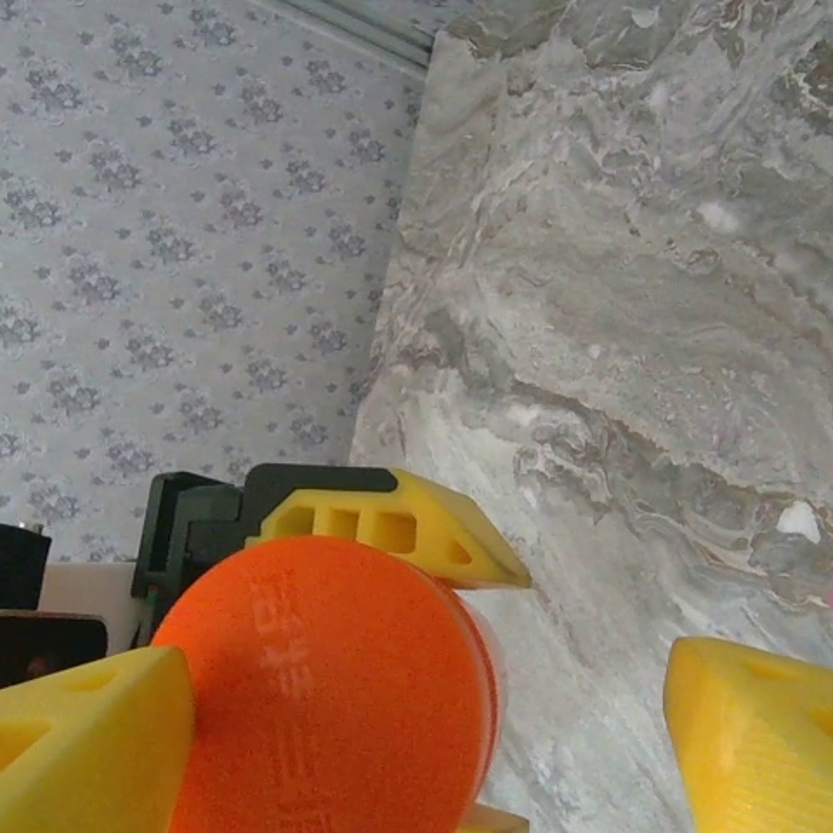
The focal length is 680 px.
Is the orange cap on the gripper's right or left side?
A: left
B: right
Answer: A
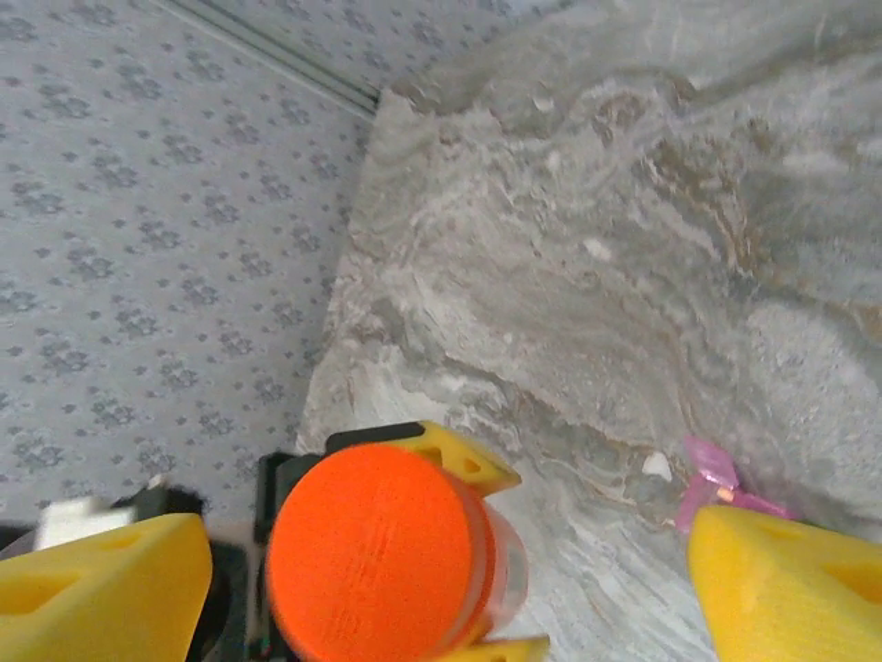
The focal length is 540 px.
Is the orange cap on the gripper's right or left side?
A: left
B: right
Answer: A
